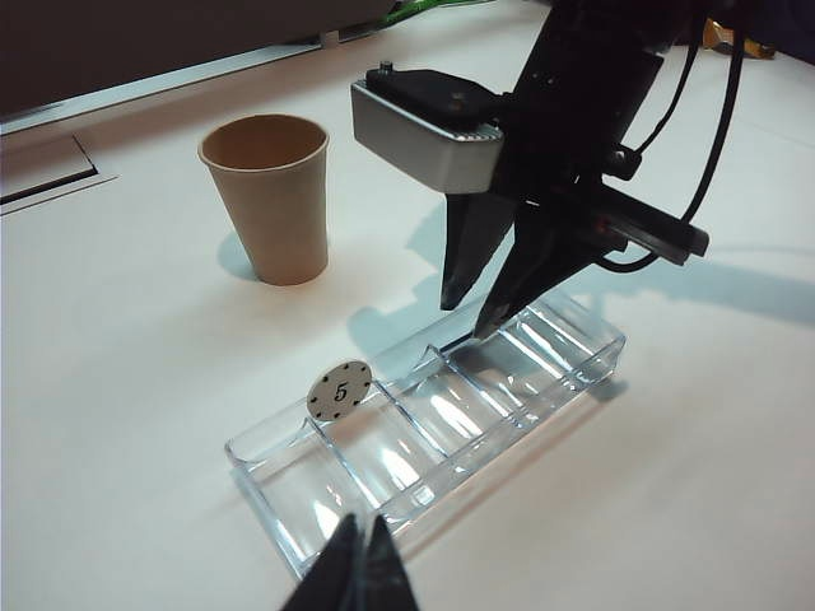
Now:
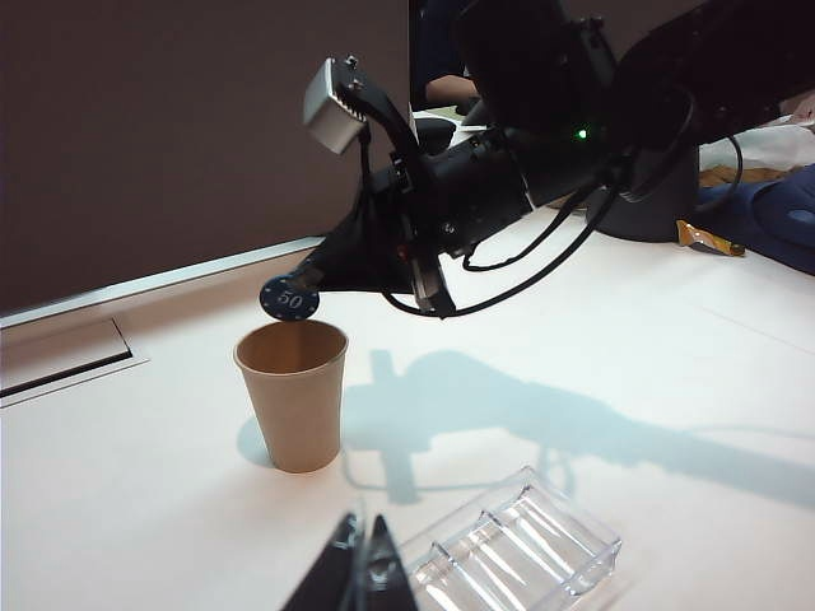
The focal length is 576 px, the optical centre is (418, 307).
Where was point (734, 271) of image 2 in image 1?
[764, 76]
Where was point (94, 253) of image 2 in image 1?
[43, 60]
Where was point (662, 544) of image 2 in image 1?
[667, 343]
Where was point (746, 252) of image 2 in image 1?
[777, 54]
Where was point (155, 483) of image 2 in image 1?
[134, 296]
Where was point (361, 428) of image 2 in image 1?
[353, 241]
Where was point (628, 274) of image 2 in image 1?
hidden
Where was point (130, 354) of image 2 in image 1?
[95, 171]
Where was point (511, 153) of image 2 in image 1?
moved
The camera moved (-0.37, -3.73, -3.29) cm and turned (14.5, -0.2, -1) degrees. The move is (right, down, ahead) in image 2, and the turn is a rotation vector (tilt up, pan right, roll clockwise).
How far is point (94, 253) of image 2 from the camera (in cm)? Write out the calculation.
Same point in image 1: (43, 60)
Lens distortion: small
Corrected for the turn = (43, 60) rotated by (-14.5, 0.2, 1) degrees = (75, 213)
Shift in y = 213 - 253 = -40 px
Pixels from centre = 213 - 307 = -94 px
Depth = (focal length * move down - pixels from centre * move ahead) / shift = (576 * (-3.73) - (-94) * (-3.29)) / (-40) = (-2148.48 - 309.26) / (-40) = -2457.74 / (-40) = 61.4 cm
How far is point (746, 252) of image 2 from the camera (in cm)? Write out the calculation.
Same point in image 1: (777, 54)
Lens distortion: small
Corrected for the turn = (777, 54) rotated by (-14.5, 0.2, 1) degrees = (757, 219)
Shift in y = 219 - 252 = -33 px
Pixels from centre = 219 - 307 = -88 px
Depth = (focal length * move down - pixels from centre * move ahead) / shift = (576 * (-3.73) - (-88) * (-3.29)) / (-33) = (-2148.48 - 289.52) / (-33) = -2438 / (-33) = 73.9 cm
